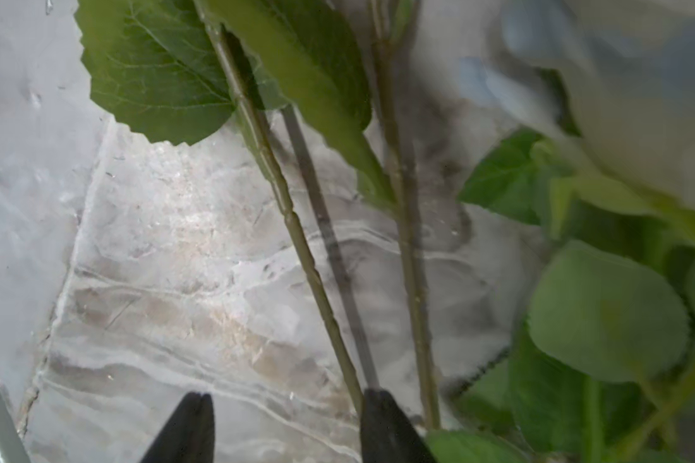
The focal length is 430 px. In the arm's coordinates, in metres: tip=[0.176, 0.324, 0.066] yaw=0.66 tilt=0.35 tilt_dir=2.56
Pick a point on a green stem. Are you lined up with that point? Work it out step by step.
Green stem: pixel (302, 253)
Where the gripper would land: (310, 302)
Offset right in the picture ≈ -0.003 m
Offset up in the picture ≈ 0.017 m
Picture right, in the arm's axes = (cos(yaw), sin(yaw)) = (cos(0.66), sin(0.66)) = (0.790, 0.613)
Picture up, in the arm's axes = (-sin(yaw), cos(yaw)) = (-0.613, 0.790)
Move = offset right × picture right + offset up × picture up = -0.003 × (0.790, 0.613) + 0.017 × (-0.613, 0.790) = (-0.013, 0.012) m
New position = tip + move = (0.176, 0.324) + (-0.013, 0.012) = (0.163, 0.336) m
Length of the move = √((-0.013)² + 0.012²) = 0.018 m
Lined up (within 0.02 m)? 0.018 < 0.02, so yes
